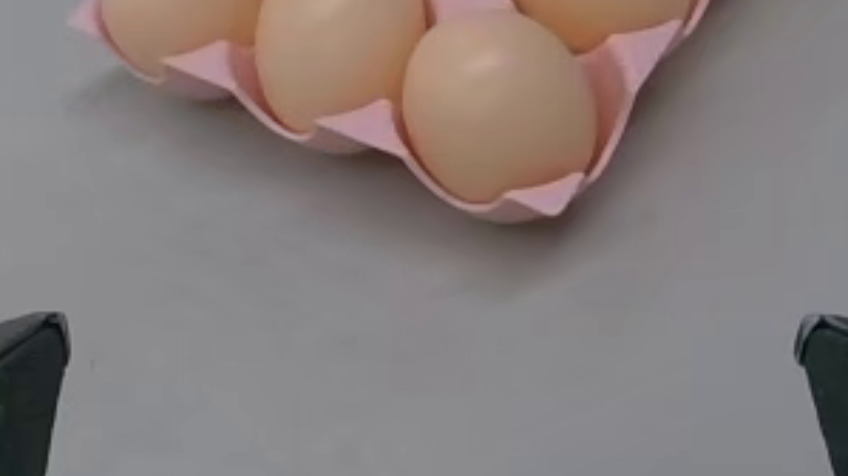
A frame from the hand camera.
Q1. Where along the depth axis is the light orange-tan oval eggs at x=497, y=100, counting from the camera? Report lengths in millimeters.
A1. approximately 220 millimeters

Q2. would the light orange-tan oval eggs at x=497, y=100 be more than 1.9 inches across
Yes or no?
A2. no

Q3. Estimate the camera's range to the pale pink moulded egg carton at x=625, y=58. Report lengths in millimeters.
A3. approximately 229 millimeters

